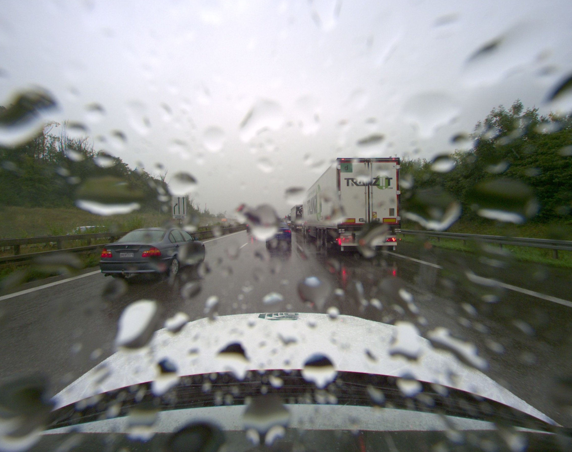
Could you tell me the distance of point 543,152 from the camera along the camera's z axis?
12.7 meters

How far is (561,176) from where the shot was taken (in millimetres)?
11525

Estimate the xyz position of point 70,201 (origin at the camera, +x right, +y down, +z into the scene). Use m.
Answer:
(-57.18, -6.26, 62.52)

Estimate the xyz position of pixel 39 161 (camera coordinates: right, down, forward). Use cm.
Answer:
(-5371, -1379, 5082)

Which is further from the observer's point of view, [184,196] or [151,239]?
[184,196]

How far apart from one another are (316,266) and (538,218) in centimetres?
1252

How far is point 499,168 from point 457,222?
18.9 ft

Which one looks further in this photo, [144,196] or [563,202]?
[144,196]

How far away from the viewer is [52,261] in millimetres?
7329

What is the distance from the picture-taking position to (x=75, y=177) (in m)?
64.7

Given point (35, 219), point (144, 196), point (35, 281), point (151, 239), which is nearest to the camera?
point (151, 239)

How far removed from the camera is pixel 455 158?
20.0 m

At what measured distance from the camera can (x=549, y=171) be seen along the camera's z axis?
1223cm

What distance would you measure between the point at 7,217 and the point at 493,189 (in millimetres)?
51540

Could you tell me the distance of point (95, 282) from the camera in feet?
17.5

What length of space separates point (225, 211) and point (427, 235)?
600 inches

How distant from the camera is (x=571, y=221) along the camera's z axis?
12.1 metres

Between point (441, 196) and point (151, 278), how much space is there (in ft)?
75.1

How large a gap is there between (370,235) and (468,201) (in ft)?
38.4

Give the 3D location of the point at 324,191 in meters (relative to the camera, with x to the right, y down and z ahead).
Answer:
(1.56, -1.40, 10.21)

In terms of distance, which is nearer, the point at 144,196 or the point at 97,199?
the point at 144,196

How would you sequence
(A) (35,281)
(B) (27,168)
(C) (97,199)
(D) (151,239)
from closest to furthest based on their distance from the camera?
1. (D) (151,239)
2. (A) (35,281)
3. (B) (27,168)
4. (C) (97,199)

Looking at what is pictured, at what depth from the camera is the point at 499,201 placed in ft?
49.5
